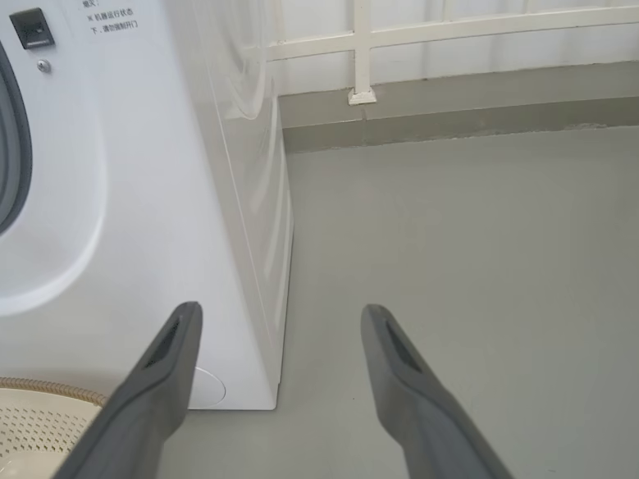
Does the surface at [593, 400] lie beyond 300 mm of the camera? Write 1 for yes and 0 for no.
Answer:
1
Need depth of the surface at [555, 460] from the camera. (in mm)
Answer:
445 mm
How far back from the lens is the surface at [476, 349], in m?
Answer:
0.556 m
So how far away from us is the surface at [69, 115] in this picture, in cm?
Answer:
26.1 cm
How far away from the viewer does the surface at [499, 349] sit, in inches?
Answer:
21.8 in
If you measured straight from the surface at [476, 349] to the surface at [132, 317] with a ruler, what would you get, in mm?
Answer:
437 mm
